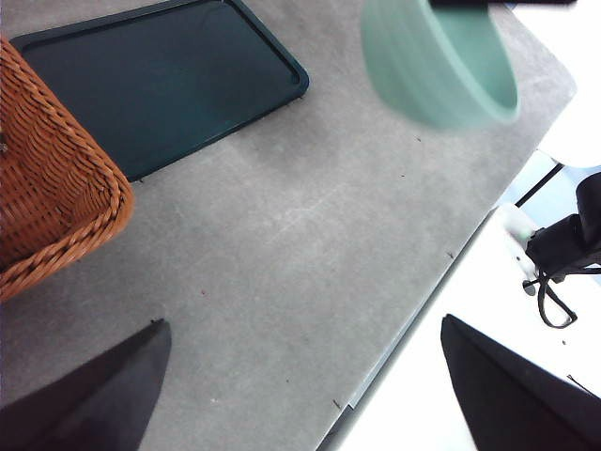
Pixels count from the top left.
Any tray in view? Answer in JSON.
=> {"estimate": true}
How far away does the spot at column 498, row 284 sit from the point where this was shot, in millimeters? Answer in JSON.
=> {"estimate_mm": 490}
